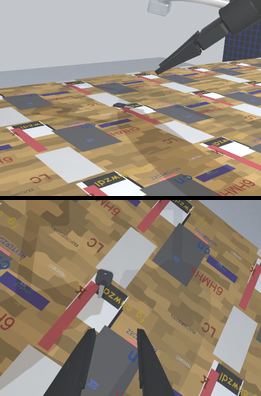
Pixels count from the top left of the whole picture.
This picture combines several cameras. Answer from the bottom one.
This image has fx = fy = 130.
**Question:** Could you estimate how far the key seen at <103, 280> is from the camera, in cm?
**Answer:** 20.9

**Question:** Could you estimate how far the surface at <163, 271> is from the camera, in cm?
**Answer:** 23.6

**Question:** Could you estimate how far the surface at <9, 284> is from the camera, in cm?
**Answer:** 18.5

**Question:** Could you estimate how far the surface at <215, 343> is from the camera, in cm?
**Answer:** 22.9

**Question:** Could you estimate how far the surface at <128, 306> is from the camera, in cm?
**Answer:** 21.2

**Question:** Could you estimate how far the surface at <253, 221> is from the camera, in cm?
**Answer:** 165.9

